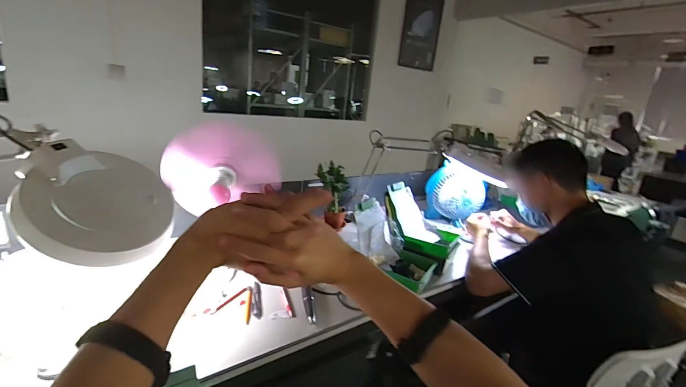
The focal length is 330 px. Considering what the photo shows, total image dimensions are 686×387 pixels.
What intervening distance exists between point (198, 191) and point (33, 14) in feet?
6.140

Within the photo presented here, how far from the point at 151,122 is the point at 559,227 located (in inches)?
92.82

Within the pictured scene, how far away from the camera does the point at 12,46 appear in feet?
5.754

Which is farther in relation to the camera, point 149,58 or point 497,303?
point 149,58

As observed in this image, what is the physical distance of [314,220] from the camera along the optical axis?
418 millimetres

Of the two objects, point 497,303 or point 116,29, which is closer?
point 497,303

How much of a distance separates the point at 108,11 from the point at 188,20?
449 mm

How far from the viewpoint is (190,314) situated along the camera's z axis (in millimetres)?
700

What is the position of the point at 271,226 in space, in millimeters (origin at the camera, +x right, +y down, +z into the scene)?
(-81, 37, 375)

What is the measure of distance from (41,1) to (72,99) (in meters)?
0.522

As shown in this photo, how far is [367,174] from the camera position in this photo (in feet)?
4.714

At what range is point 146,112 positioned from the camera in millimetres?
2184

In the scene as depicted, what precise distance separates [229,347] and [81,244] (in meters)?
0.328

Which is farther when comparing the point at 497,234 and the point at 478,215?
the point at 497,234

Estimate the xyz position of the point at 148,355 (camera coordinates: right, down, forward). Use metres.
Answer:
(-0.162, 0.134, 0.272)

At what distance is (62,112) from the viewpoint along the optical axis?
1.931 metres

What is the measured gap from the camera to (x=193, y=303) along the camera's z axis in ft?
2.388

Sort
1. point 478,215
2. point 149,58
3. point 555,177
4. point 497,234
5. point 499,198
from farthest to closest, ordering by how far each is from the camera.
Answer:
point 149,58 > point 499,198 > point 497,234 > point 478,215 > point 555,177

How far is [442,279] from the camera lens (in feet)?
3.361

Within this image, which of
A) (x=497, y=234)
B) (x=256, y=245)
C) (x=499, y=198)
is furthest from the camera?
(x=499, y=198)

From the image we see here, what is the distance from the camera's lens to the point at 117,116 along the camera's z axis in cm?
208.1

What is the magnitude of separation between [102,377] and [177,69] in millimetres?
2418

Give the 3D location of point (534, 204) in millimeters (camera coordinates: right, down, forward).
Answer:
(631, 38, 1117)
